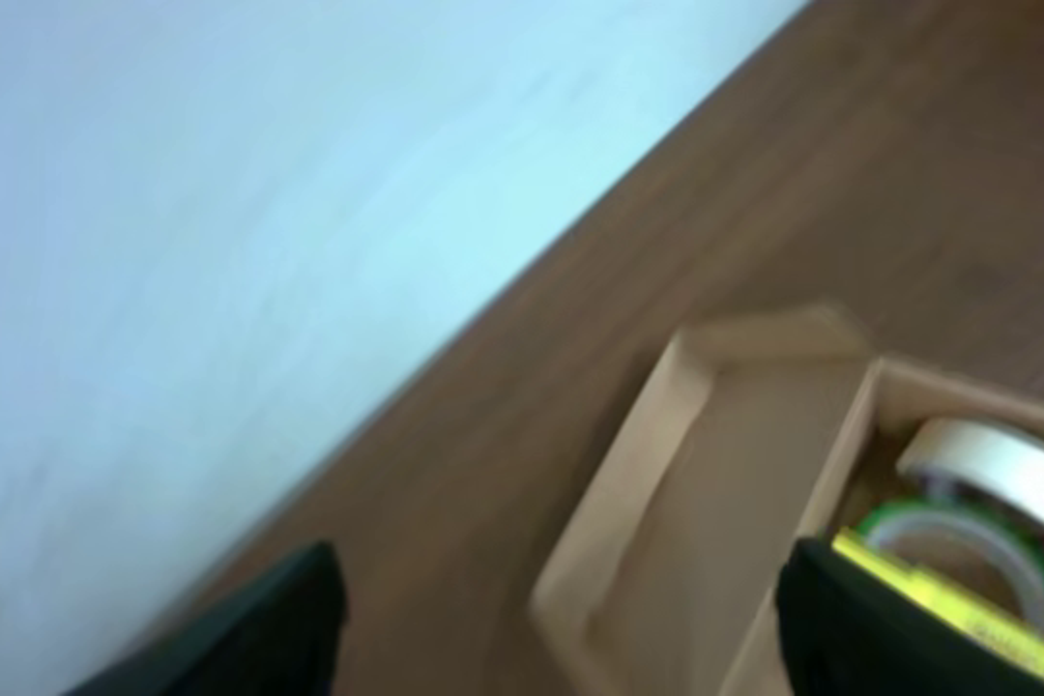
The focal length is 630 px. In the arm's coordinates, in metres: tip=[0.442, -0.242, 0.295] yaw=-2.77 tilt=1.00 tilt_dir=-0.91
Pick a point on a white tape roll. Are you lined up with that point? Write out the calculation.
White tape roll: pixel (971, 453)
Where the gripper would land if lowered vertically: (791, 648)
Error right in the picture ≈ 0.096 m
Error up in the picture ≈ 0.073 m
Picture right, in the arm's axes = (cos(yaw), sin(yaw)) = (cos(-2.77), sin(-2.77)) = (-0.932, -0.363)
Picture up, in the arm's axes = (-sin(yaw), cos(yaw)) = (0.363, -0.932)
Move = error right · picture right + error up · picture up = 0.096 · (-0.932, -0.363) + 0.073 · (0.363, -0.932) = (-0.063, -0.103) m
New position = tip + move = (0.442, -0.242) + (-0.063, -0.103) = (0.379, -0.345) m
Length of the move = √((-0.063)² + (-0.103)²) = 0.121 m
Lined up (within 0.02 m)? 0.121 ≥ 0.02, so no
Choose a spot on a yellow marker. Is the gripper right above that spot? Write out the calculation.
Yellow marker: pixel (932, 586)
Where the gripper would land if lowered vertically: (791, 648)
Error right in the picture ≈ 0.070 m
Error up in the picture ≈ 0.021 m
Picture right, in the arm's axes = (cos(yaw), sin(yaw)) = (cos(-2.77), sin(-2.77)) = (-0.932, -0.363)
Picture up, in the arm's axes = (-sin(yaw), cos(yaw)) = (0.363, -0.932)
Move = error right · picture right + error up · picture up = 0.070 · (-0.932, -0.363) + 0.021 · (0.363, -0.932) = (-0.058, -0.045) m
New position = tip + move = (0.442, -0.242) + (-0.058, -0.045) = (0.384, -0.287) m
Length of the move = √((-0.058)² + (-0.045)²) = 0.073 m
Lined up (within 0.02 m)? 0.073 ≥ 0.02, so no
